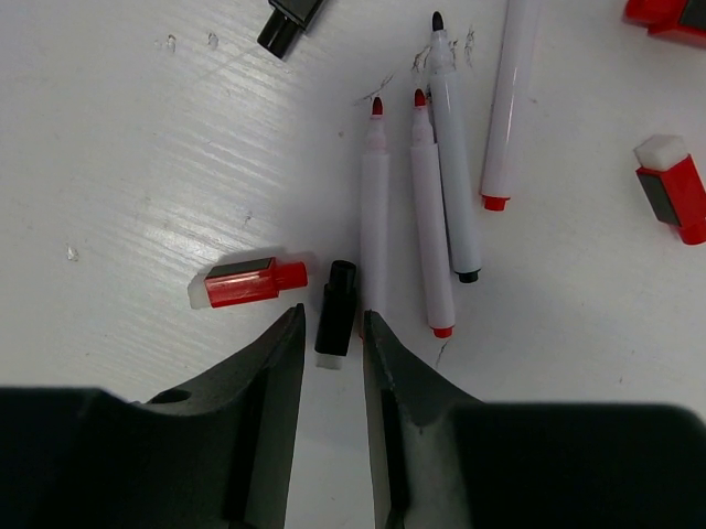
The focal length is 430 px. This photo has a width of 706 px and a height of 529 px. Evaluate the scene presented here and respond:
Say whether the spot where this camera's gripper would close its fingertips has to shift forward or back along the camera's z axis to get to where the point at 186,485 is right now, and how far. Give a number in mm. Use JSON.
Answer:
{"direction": "back", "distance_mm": 95}

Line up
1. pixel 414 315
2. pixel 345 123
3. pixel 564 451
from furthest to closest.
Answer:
pixel 414 315, pixel 345 123, pixel 564 451

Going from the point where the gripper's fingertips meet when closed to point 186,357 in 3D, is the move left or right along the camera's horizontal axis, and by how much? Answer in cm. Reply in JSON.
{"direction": "left", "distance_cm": 5.9}

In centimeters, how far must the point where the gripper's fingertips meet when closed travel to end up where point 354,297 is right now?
1.3

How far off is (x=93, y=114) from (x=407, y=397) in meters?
0.13

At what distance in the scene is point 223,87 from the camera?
137 mm

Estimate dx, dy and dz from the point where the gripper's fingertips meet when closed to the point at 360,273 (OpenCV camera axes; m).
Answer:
(0.009, -0.015, 0.011)

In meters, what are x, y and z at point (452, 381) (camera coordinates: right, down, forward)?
(0.042, 0.048, 0.179)

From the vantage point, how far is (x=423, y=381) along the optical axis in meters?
0.09

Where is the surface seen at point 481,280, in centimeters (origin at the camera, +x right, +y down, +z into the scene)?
(4.9, 0.5, 16.4)

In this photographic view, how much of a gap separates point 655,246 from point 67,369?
0.765 feet

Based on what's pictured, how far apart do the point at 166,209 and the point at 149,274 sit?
2.6cm

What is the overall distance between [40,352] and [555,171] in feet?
0.67

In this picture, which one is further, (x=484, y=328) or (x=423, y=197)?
(x=484, y=328)

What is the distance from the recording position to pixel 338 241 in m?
0.16

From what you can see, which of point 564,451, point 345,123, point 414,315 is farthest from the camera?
point 414,315

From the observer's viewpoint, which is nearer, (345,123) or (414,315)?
(345,123)

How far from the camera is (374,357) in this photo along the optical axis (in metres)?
0.10

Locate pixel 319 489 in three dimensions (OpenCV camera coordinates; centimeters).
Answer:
(-1.5, 10.2, 19.7)

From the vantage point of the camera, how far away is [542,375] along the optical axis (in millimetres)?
180

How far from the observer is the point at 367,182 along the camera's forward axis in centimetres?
14.7

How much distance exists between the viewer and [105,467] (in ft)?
0.12

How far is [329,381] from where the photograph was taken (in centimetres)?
17.6

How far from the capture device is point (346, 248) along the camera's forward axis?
15.7 cm

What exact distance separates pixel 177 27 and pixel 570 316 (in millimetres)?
173

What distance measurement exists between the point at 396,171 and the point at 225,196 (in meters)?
0.06

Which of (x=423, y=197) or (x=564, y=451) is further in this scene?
(x=423, y=197)
